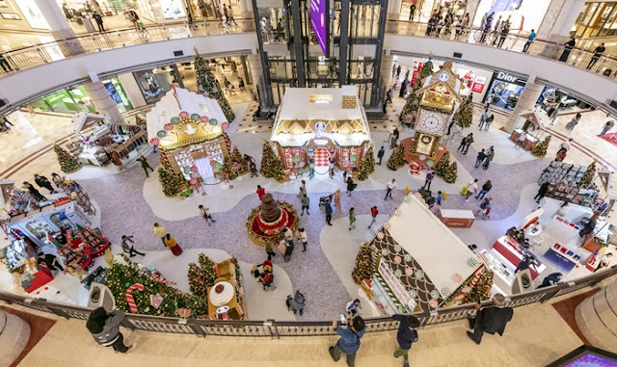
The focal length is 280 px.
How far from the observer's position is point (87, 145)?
1720 centimetres

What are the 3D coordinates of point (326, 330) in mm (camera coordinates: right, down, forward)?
(363, 2998, 5680)

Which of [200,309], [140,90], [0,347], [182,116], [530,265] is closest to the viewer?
[0,347]

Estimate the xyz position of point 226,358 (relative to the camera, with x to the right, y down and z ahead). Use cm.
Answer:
(-164, 349, 555)

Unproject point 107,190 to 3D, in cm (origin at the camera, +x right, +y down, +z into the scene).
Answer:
(-1106, 37, 1538)

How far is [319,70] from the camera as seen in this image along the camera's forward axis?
790 inches

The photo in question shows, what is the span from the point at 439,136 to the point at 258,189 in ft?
32.4

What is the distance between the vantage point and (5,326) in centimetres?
548

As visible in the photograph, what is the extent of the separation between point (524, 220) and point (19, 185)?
2571 centimetres

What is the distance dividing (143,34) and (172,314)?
1830 centimetres

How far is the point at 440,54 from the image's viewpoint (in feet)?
60.0

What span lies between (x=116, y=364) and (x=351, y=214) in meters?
9.01

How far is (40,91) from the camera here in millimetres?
14789

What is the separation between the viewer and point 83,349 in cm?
571

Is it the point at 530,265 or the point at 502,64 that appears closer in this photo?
the point at 530,265

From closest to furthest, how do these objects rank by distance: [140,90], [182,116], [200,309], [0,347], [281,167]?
[0,347] < [200,309] < [182,116] < [281,167] < [140,90]

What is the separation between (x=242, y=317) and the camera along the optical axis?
8.72 meters

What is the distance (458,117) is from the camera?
19.1 m

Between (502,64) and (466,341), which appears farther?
(502,64)

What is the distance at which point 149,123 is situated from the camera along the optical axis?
13.8m

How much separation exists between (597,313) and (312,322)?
17.1ft

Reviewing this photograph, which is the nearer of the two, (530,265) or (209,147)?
(530,265)

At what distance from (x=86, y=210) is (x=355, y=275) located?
13162 millimetres
